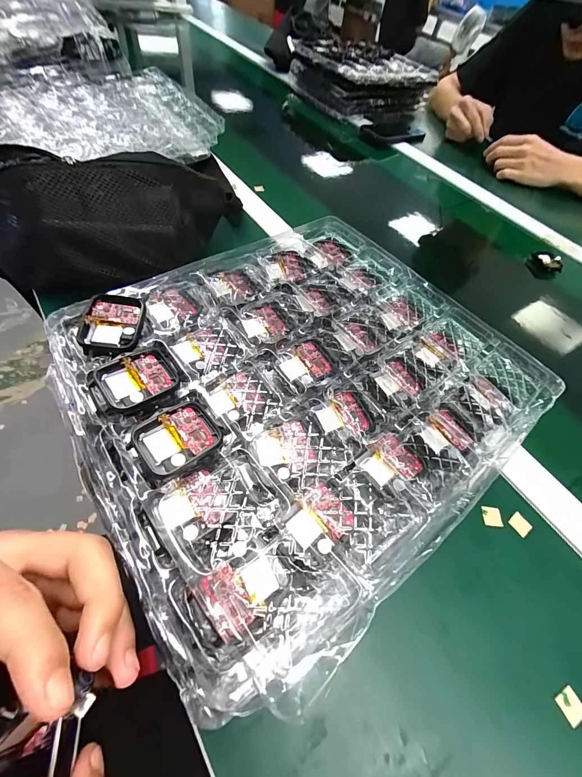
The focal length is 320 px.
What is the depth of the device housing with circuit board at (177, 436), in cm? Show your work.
Opposite edges: (143, 463), (212, 422)
Physical size ≈ 4.7 cm
Apparent size = √((212 - 143)² + (463 - 422)²) = 80 px
Distance from the camera = focal length · physical size / apparent size = 320 · 4.7 / 80 = 18.8 cm
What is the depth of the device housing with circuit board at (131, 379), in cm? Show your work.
Opposite edges: (103, 396), (172, 360)
Physical size ≈ 5.0 cm
Apparent size = √((172 - 103)² + (396 - 360)²) = 78 px
Distance from the camera = focal length · physical size / apparent size = 320 · 5.0 / 78 = 20.5 cm
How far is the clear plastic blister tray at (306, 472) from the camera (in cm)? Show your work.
Opposite edges: (129, 573), (560, 377)
Physical size ≈ 34.2 cm
Apparent size = √((560 - 129)² + (573 - 377)²) = 473 px
Distance from the camera = focal length · physical size / apparent size = 320 · 34.2 / 473 = 23.1 cm
